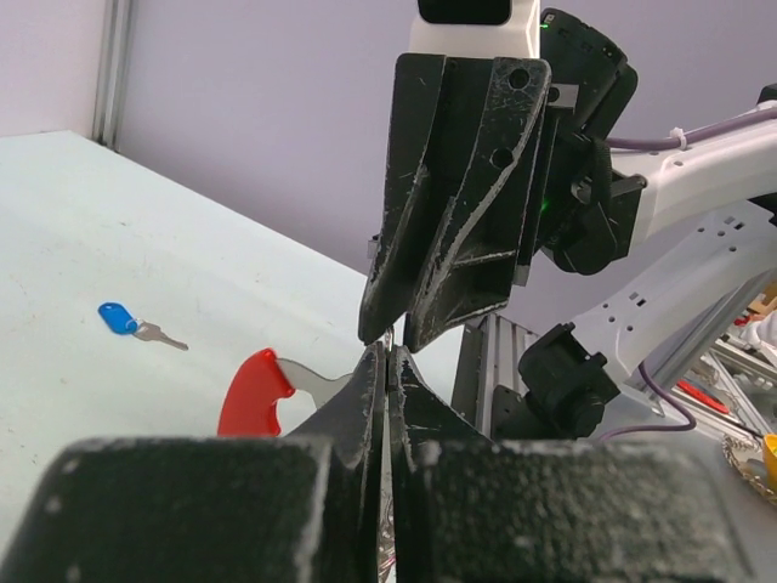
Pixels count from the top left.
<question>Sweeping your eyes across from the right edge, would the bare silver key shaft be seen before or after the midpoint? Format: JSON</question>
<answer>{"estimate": "after"}</answer>
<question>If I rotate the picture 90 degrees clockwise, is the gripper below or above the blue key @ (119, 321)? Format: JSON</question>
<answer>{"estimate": "below"}</answer>
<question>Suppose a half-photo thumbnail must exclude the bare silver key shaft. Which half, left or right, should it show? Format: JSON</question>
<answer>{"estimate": "right"}</answer>
